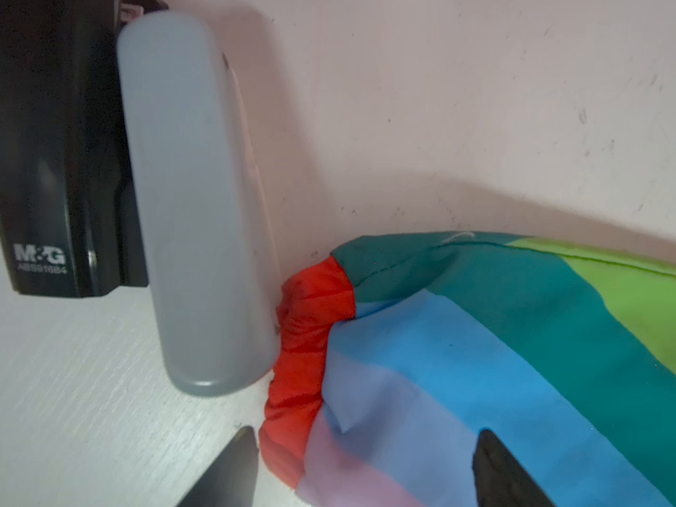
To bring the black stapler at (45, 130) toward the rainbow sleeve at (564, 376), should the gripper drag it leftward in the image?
no
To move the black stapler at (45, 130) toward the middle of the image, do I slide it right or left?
right
